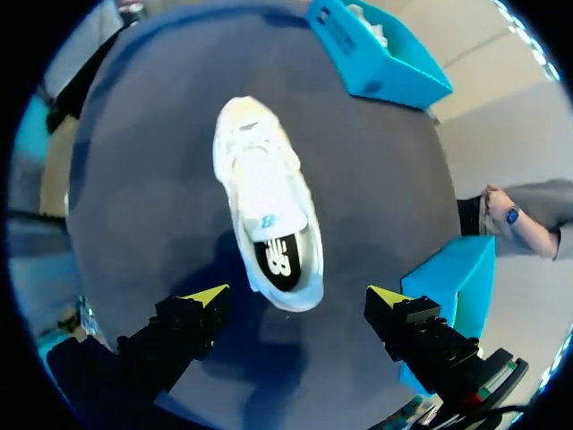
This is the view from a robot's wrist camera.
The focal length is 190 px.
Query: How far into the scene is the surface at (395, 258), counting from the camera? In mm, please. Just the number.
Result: 343
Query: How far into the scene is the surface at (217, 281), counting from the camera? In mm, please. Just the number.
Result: 246
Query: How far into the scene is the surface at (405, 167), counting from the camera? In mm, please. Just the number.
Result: 366
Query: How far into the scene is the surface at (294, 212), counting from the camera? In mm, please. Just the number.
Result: 182
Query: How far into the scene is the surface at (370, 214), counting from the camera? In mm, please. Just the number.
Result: 327
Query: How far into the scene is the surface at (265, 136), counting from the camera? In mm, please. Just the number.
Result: 191
